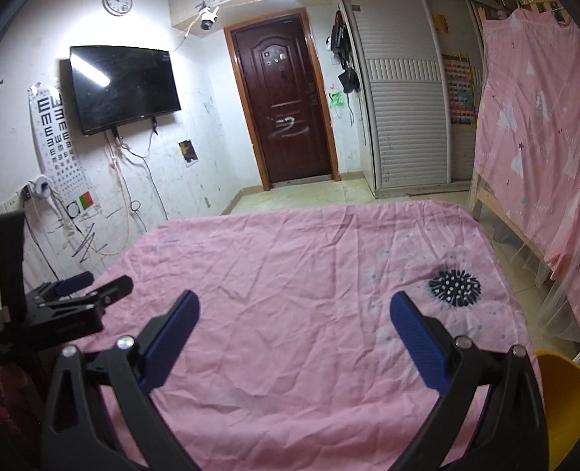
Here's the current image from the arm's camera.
Q1. How far does point x=461, y=77 lie from the point of view of this shot, in centimeters? Number only.
A1. 126

Q2. How far are the white wardrobe at x=404, y=87 and the table at x=290, y=276 from each other, in centimeters? Number only.
A2. 194

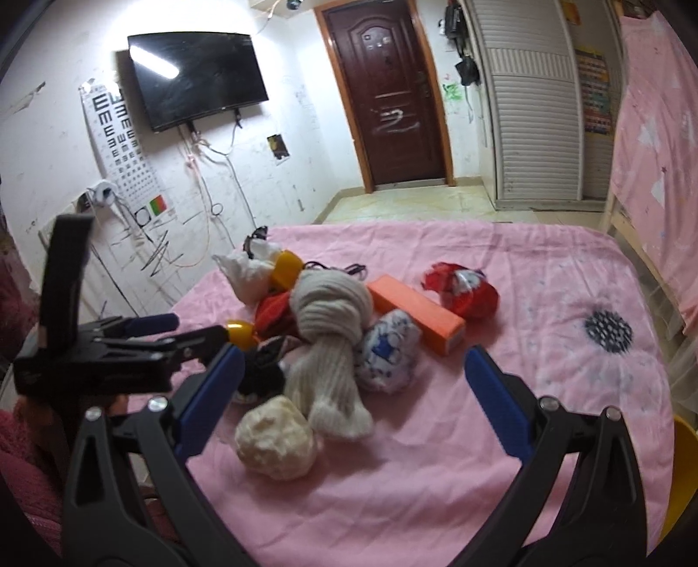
Q3. How far does the orange box at x=416, y=314 lie from the point of view of this shot, in centimeters? Number only.
A3. 20

Q4. How far are the blue-white wrapper at x=387, y=353 and the red wrapper at x=464, y=289 from each other, in centimeters? Number only.
A4. 8

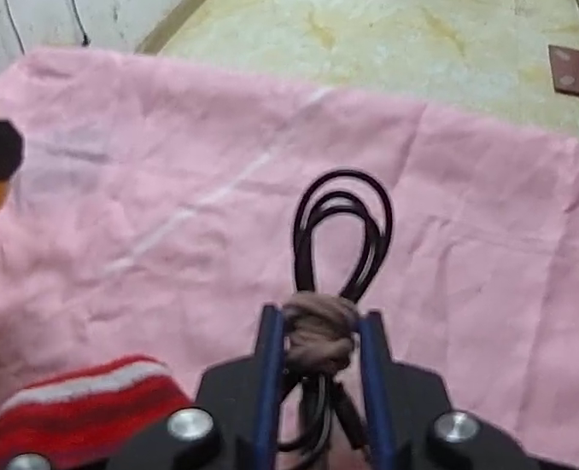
Q5. How far does the red striped cloth at x=89, y=413 lie from the point of view of this shot, in centimeters? Number only.
A5. 13

Q6. How far are point x=94, y=121 and the red striped cloth at x=89, y=413 from each other, in centimeters? Number only.
A6. 15

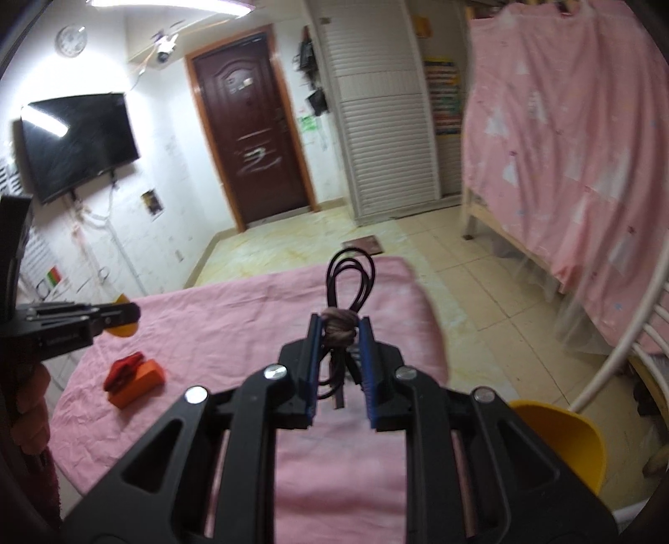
Q7. How far does point x=427, y=277 lie from the point of view of this shot, in centimeters? Number only.
A7. 144

Q8. How far are point x=373, y=141 and point x=462, y=383 from each other, in centimeters? Number only.
A8. 169

